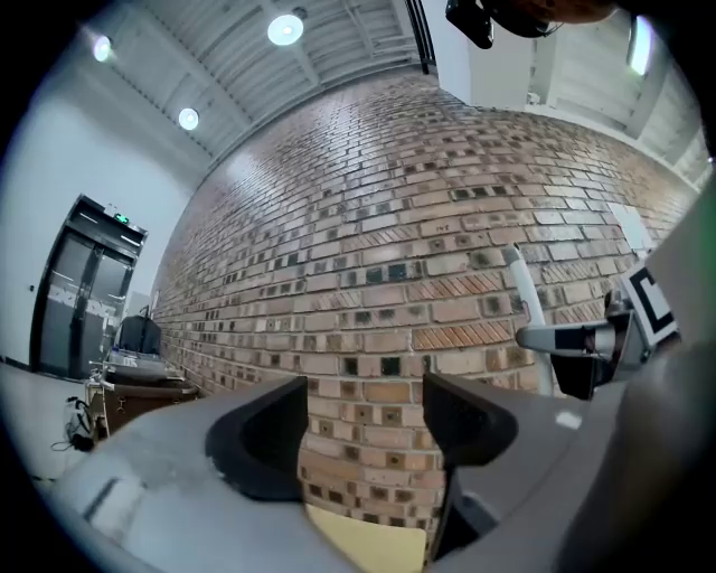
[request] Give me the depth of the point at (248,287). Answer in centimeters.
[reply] 64.6 centimeters
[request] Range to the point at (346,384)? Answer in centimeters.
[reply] 40.2 centimeters
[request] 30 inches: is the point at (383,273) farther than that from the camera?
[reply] No
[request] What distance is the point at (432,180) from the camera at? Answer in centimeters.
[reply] 49.9 centimeters
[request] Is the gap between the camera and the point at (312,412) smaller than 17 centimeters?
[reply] No
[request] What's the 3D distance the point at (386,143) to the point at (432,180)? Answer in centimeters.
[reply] 36.6 centimeters
